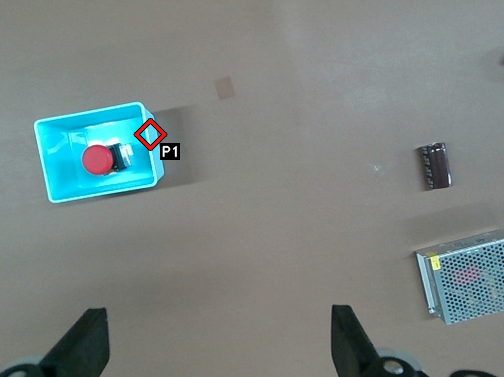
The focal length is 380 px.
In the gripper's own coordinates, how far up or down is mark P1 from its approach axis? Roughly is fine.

up: 0.08 meters

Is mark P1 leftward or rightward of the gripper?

left

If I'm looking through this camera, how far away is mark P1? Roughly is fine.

around 0.50 meters

